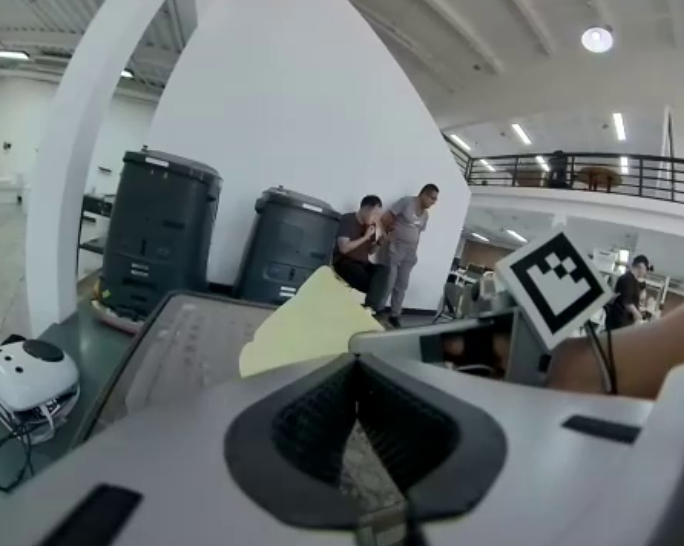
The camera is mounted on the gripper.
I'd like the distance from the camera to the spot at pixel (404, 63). 5.03 m
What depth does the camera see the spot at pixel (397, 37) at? 4.21 m
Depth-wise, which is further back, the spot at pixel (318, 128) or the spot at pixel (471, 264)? The spot at pixel (471, 264)
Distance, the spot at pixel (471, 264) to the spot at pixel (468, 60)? 6.19 m
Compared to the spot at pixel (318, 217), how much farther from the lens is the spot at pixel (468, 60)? 2.86 m
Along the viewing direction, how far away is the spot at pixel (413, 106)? 2.34 m
